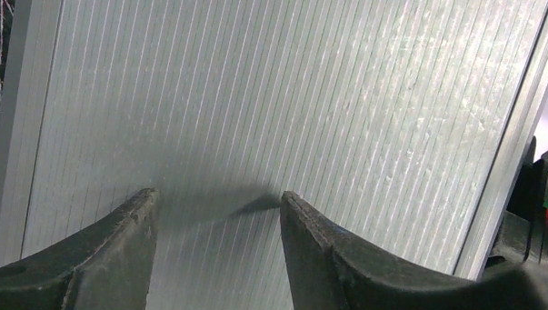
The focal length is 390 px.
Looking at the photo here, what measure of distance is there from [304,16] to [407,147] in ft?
0.204

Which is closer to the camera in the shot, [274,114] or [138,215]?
[138,215]

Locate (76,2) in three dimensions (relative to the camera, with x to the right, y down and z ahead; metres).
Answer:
(-0.062, -0.048, 0.116)

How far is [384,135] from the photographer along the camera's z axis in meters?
0.154

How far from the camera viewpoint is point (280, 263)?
0.161 metres

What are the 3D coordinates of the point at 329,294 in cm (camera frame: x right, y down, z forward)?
(1.1, 2.8, 8.2)

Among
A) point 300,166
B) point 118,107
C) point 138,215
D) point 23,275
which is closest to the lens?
point 23,275

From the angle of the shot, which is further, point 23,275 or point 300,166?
point 300,166

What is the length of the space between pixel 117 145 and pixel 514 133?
5.86 inches

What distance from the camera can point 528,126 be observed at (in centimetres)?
16.2

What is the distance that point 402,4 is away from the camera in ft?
0.477

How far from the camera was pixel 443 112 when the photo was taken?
0.154m

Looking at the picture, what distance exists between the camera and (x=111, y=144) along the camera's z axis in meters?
0.134

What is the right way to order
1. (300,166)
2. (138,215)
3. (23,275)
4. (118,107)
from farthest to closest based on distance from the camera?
1. (300,166)
2. (118,107)
3. (138,215)
4. (23,275)

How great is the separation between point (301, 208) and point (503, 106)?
0.303 feet

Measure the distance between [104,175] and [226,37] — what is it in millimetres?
67

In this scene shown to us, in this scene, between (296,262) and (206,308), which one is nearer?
(296,262)

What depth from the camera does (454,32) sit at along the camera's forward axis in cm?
14.9

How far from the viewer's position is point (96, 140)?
5.17 inches

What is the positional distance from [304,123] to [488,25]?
7.4 cm

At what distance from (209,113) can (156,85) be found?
0.070ft

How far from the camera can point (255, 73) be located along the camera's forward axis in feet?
0.472

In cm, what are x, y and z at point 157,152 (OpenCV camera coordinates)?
(-4.3, -0.1, 14.0)
